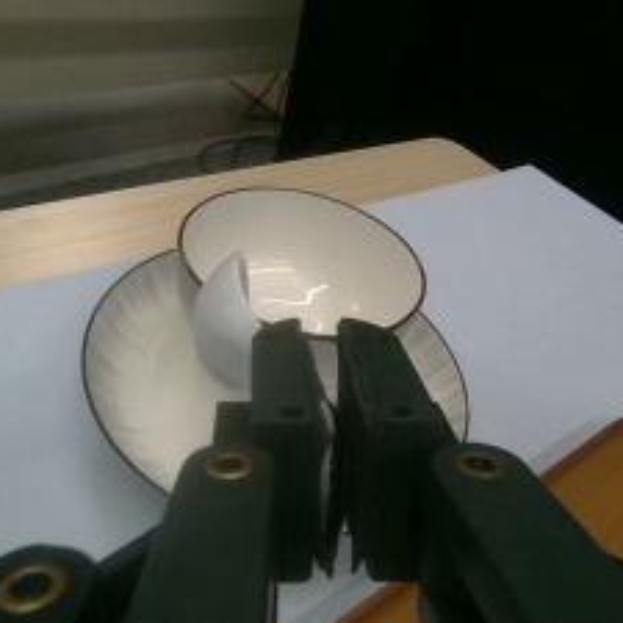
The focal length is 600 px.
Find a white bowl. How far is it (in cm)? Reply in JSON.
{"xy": [333, 269], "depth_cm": 31.2}
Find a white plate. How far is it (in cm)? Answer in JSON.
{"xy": [153, 394], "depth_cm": 28.0}
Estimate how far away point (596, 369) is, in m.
0.365
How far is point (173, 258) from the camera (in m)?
0.318
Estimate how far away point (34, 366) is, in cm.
28.8
